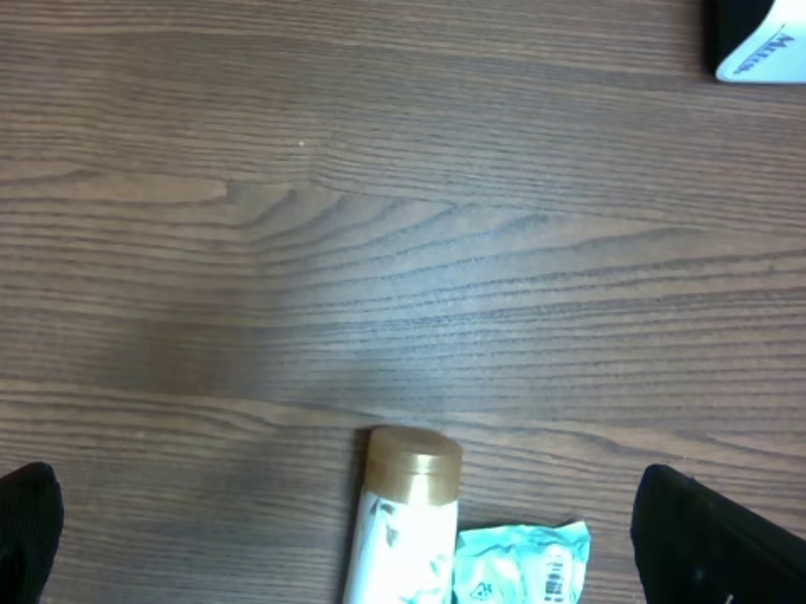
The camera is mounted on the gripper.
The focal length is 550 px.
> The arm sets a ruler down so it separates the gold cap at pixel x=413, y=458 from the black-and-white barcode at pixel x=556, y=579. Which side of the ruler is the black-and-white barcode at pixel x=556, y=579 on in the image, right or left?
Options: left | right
right
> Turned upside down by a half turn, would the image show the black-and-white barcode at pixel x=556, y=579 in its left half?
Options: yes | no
yes
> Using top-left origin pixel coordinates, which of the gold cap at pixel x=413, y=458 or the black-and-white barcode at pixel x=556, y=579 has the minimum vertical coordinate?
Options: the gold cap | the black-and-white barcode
the gold cap
